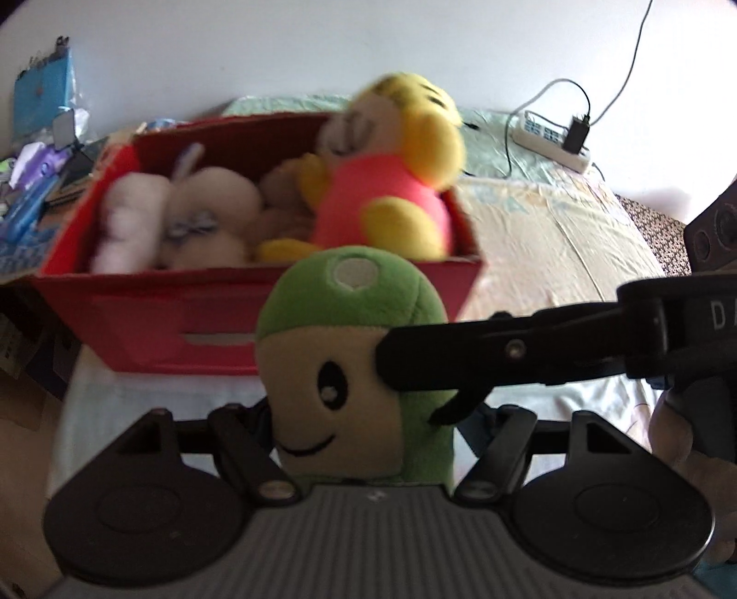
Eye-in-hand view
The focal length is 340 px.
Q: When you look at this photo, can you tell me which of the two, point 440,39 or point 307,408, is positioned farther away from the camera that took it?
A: point 440,39
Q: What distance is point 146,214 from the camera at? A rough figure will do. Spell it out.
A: twenty-one centimetres
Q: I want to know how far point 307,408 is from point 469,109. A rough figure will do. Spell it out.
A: seventy-four centimetres
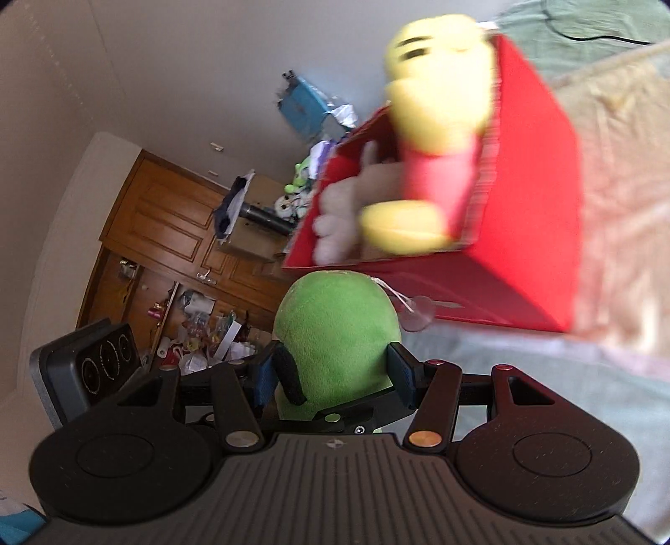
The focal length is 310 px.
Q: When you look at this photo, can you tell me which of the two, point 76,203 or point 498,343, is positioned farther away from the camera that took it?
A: point 76,203
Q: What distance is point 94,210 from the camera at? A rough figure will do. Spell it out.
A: two hundred two centimetres
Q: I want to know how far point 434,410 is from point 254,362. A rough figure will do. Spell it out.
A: six centimetres
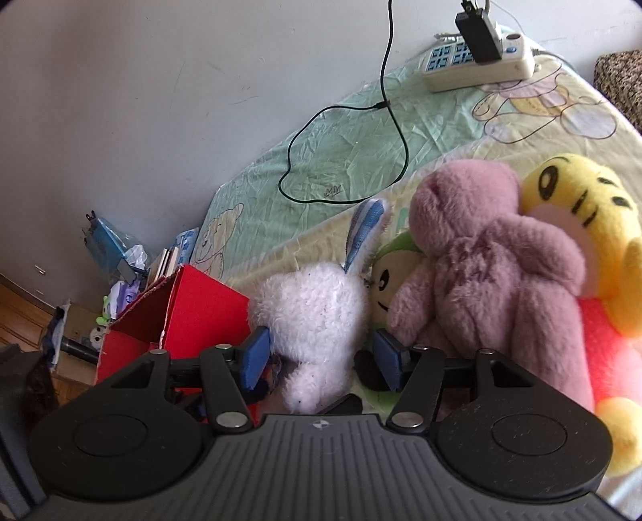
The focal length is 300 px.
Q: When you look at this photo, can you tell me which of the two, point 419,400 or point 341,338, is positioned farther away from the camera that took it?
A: point 341,338
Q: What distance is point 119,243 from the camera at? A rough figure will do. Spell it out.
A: eighty-four centimetres
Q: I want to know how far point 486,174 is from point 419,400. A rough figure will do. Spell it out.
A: eleven centimetres
